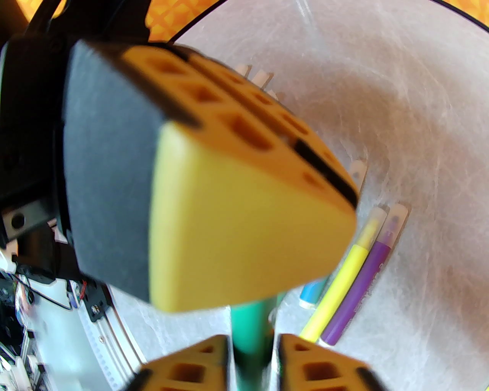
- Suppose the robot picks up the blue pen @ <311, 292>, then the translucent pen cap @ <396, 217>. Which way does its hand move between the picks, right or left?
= right
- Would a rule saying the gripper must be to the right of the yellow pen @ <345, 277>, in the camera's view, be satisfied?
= no
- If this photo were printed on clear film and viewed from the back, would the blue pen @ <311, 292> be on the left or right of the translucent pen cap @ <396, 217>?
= right
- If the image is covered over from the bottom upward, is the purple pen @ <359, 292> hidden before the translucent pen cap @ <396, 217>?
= yes
